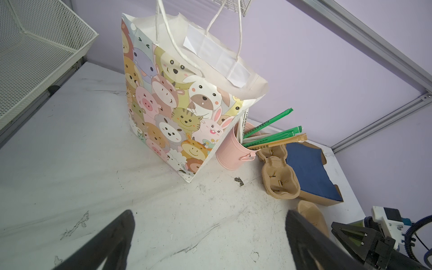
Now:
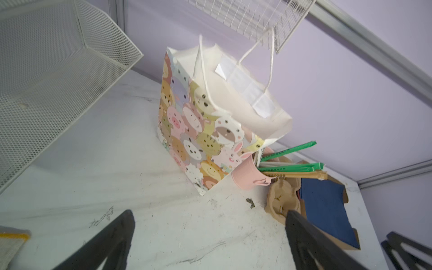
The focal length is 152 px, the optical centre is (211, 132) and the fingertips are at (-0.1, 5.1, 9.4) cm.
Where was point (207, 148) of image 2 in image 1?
[185, 124]
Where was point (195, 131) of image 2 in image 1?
[169, 108]
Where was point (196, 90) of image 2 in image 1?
[162, 56]
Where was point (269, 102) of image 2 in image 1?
[243, 70]
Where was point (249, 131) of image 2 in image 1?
[226, 93]
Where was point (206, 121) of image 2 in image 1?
[179, 91]
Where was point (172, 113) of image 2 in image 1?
[142, 94]
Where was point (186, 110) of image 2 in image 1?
[156, 85]
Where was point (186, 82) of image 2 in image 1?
[150, 49]
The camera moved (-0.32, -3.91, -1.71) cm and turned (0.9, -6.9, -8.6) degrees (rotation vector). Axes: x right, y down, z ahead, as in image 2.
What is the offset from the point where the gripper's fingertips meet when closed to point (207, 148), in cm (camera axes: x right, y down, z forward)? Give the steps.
In image 1: (185, 124)
Lens distortion: small, but non-square pixels can throw off triangulation
Depth by eye ≈ 28.1 cm
Right of the camera ≈ -0.8 cm
Down from the camera ≈ 2.6 cm
Offset = (right, down, depth) − fingertips = (-0.8, 2.6, 28.1) − (-0.1, 5.1, 9.4) = (-0.7, -2.5, 18.7) cm
Would closing now pinch that exact spot? no
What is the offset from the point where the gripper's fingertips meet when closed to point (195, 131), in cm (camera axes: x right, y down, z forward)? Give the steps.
In image 1: (169, 108)
Lens distortion: small, but non-square pixels can throw off triangulation
Depth by eye ≈ 27.7 cm
Right of the camera = (x − centre x) × depth / focal length = (195 − 211) × 27.7 / 152 = -2.9 cm
Down from the camera = (y − centre y) × depth / focal length = (131 − 132) × 27.7 / 152 = -0.2 cm
Offset = (right, down, depth) − fingertips = (-2.9, -0.2, 27.7) − (-0.1, 5.1, 9.4) = (-2.8, -5.3, 18.3) cm
Would closing now pinch that exact spot? no
